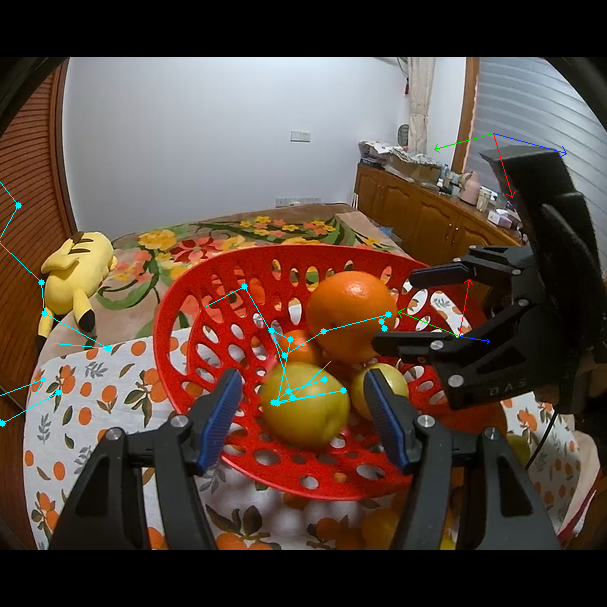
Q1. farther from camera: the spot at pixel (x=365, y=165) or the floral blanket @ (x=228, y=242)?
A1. The spot at pixel (x=365, y=165).

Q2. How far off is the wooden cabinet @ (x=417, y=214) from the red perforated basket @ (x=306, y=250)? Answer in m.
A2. 1.61 m.

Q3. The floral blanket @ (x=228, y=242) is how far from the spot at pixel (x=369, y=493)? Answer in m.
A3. 1.07 m.

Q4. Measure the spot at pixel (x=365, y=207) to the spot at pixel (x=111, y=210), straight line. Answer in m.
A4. 2.23 m.

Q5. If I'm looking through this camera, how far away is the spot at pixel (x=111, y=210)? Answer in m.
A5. 1.39 m.

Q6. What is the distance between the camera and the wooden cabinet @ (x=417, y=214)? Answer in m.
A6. 1.52 m.

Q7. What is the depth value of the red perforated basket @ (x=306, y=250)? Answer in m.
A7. 0.26 m.

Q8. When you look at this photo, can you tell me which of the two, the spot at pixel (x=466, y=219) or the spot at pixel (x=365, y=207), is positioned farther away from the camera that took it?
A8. The spot at pixel (x=365, y=207).

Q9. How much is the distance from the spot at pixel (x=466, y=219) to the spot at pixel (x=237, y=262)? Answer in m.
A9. 1.47 m.

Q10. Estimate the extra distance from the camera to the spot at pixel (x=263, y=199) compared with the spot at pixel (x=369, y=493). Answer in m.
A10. 1.85 m.

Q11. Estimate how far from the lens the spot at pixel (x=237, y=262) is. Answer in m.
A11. 0.22 m.

